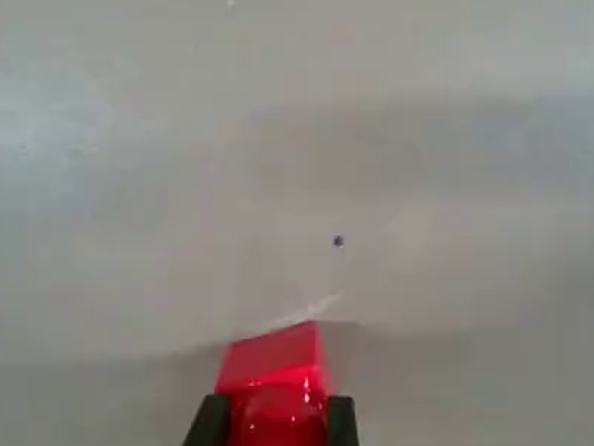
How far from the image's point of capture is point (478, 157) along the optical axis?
0.613ft

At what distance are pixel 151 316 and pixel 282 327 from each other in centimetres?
4.5

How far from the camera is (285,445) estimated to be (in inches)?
5.54

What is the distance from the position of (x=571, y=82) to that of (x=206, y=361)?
0.503ft

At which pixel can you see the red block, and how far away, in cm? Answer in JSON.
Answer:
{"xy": [276, 415], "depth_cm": 14.5}

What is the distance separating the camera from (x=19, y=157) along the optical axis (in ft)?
0.61

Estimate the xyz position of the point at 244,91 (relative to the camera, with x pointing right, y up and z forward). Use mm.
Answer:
(-17, 42, 184)

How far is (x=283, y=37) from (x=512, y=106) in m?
0.08

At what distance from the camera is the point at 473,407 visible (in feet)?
0.65

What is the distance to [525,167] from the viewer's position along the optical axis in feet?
0.61

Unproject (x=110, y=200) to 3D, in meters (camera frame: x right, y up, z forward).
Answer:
(-0.061, 0.007, 0.189)

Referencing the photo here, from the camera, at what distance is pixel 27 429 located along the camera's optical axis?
200 mm

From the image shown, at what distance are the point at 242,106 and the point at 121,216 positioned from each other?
5.4 cm

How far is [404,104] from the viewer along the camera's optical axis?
0.606 ft

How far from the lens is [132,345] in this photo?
7.71 inches
